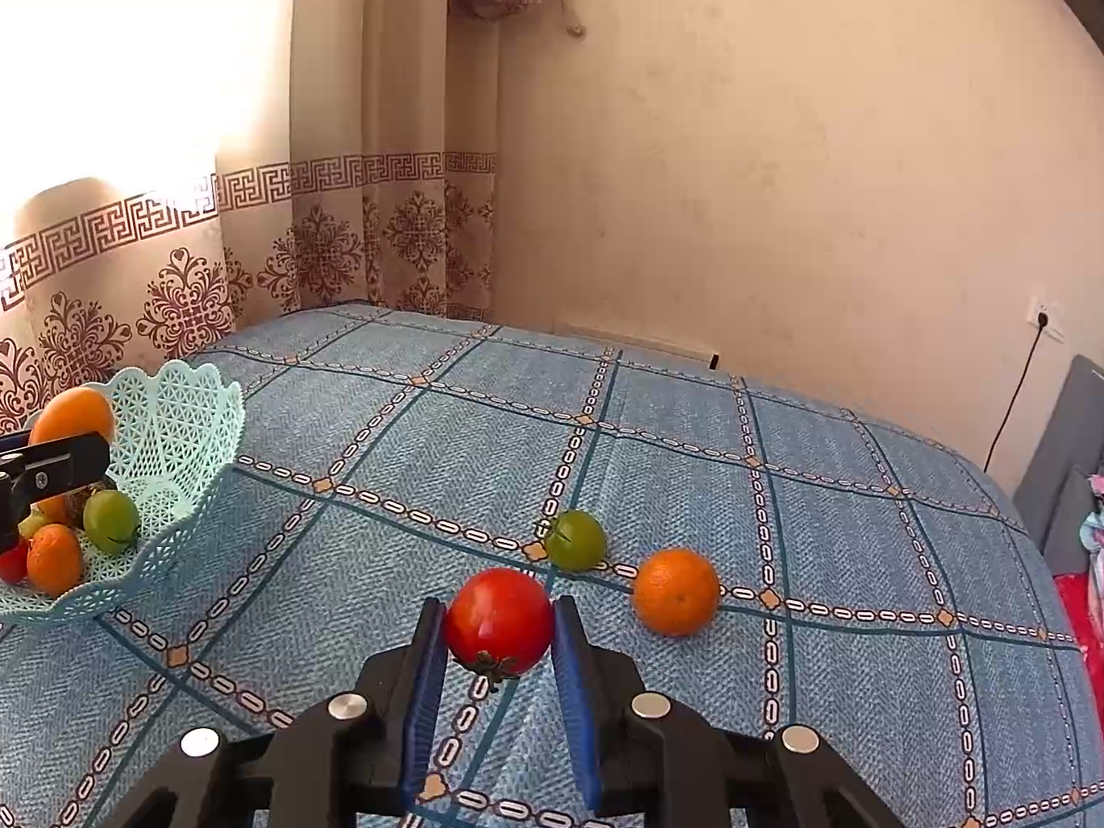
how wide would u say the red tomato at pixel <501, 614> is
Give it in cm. Approx. 2.5 centimeters
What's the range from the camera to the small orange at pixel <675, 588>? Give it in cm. Approx. 19.8 centimeters
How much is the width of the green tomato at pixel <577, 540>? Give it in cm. Approx. 2.9 centimeters
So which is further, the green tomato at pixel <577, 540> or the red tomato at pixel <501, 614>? The green tomato
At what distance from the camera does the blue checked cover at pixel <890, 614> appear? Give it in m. Approx. 0.206 meters
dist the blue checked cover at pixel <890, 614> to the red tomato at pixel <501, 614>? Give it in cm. Approx. 24.2 centimeters
